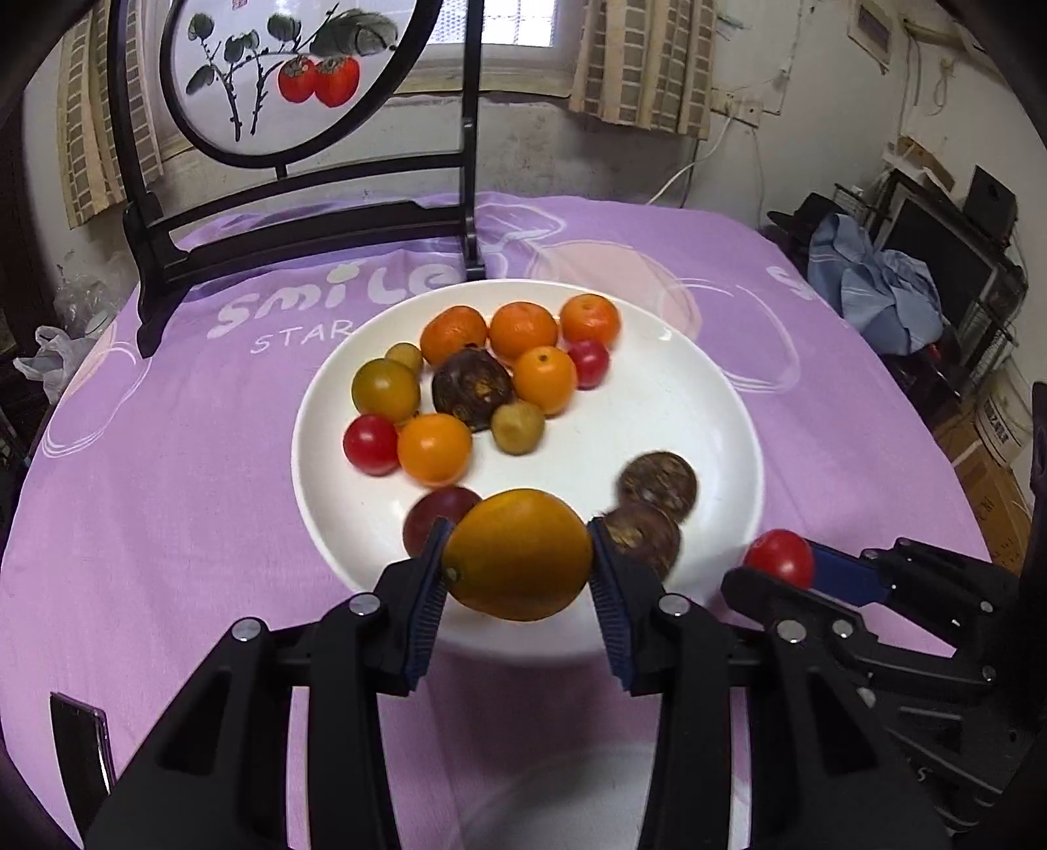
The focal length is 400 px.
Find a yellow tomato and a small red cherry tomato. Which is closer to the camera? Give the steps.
Yellow tomato: pixel (519, 554), depth ≈ 9.7 cm
Small red cherry tomato: pixel (589, 363), depth ≈ 24.4 cm
Depths: 9.7 < 24.4
Closer to the camera: yellow tomato
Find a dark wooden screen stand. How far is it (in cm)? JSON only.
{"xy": [292, 235], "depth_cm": 30.9}
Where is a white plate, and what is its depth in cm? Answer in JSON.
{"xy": [688, 419], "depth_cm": 24.2}
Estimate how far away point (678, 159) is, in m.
0.845
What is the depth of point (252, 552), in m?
0.171
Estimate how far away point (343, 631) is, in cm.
6.7
